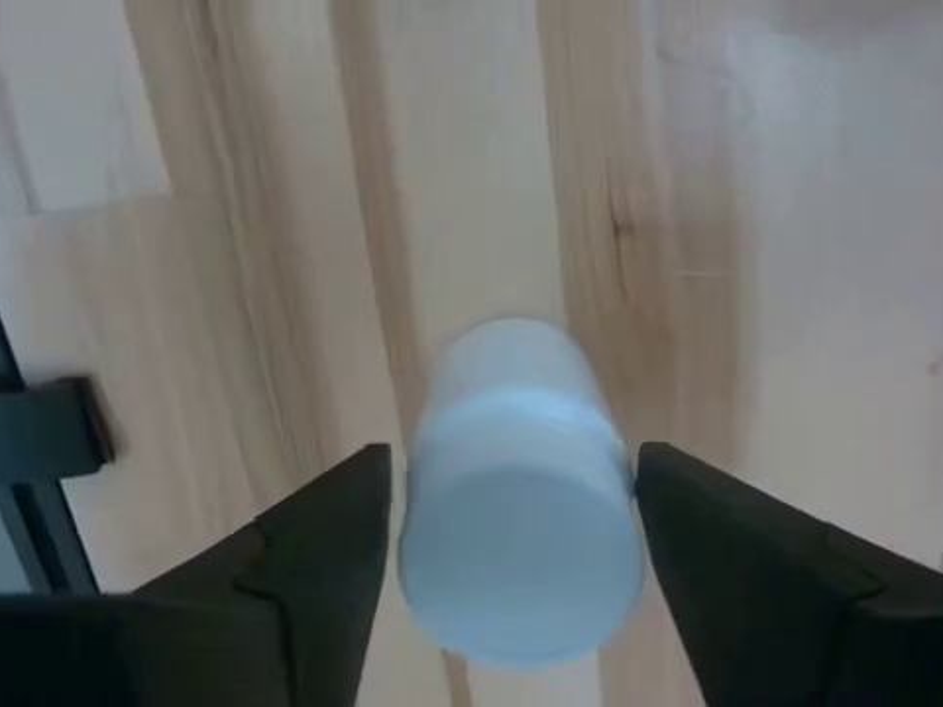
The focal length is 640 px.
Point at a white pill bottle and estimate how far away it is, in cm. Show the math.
Position in the image: (521, 541)
Edges: (406, 510), (630, 477)
Size in the image = √((630 − 406)² + (510 − 477)²) = 226 px
Real size ≈ 3.3 cm
Depth = focal length × real size ÷ size in the image = 640 × 3.3 ÷ 226 = 9.3 cm
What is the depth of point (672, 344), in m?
0.150
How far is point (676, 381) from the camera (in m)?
0.153
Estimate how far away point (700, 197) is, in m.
0.139
